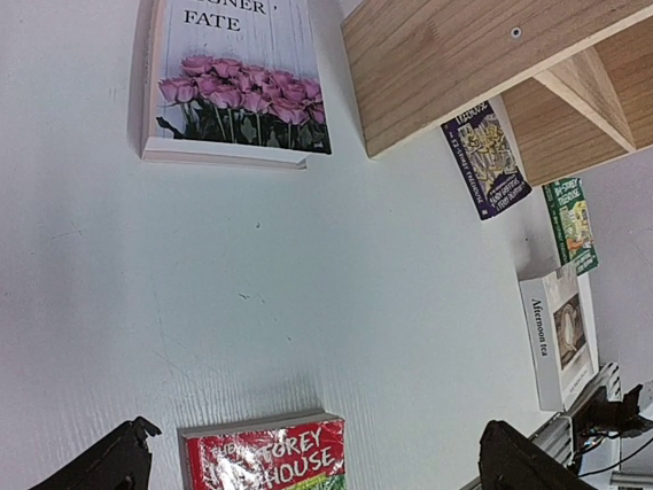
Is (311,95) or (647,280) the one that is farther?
(647,280)

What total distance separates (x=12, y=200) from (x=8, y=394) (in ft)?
0.457

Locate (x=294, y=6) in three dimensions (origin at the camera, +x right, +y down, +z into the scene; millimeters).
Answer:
(-32, -249, 356)

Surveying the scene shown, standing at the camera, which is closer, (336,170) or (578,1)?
(578,1)

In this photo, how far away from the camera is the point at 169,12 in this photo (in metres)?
0.278

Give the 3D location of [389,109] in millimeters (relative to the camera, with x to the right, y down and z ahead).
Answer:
(67, -144, 396)

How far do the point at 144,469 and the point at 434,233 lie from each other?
418mm

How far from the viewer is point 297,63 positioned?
0.340 m

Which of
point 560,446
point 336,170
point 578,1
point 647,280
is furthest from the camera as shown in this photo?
point 647,280

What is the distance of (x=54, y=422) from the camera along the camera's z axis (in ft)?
0.680

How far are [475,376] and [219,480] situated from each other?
0.335 meters

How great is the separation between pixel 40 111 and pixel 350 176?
0.987ft

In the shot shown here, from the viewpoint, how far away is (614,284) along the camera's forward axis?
73.2 cm

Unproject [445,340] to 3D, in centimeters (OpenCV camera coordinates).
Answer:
(13.9, 11.0, 43.1)

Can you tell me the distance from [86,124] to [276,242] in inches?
7.53

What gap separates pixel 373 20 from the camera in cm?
40.1

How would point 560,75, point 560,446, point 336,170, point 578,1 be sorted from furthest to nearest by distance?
point 560,446 > point 336,170 > point 560,75 > point 578,1

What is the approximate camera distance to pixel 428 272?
437 millimetres

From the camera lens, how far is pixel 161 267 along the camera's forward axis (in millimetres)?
278

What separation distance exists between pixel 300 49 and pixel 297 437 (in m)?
0.347

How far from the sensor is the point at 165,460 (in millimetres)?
244

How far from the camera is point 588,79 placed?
1.165ft

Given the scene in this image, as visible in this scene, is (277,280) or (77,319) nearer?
(77,319)
